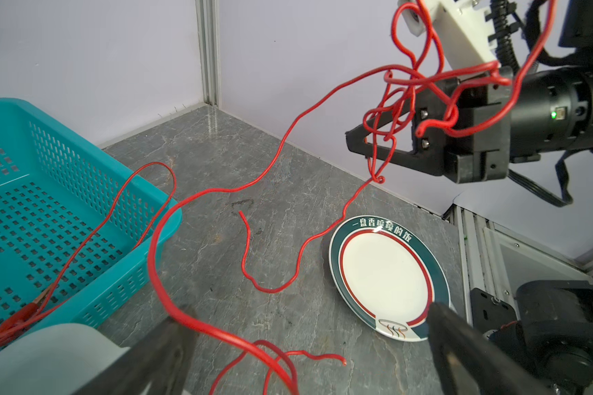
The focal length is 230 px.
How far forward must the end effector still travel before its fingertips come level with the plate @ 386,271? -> Approx. 22.4 cm
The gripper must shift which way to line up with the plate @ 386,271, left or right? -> Right
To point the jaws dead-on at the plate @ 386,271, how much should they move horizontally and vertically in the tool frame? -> Right by 13.6 cm and down by 20.5 cm
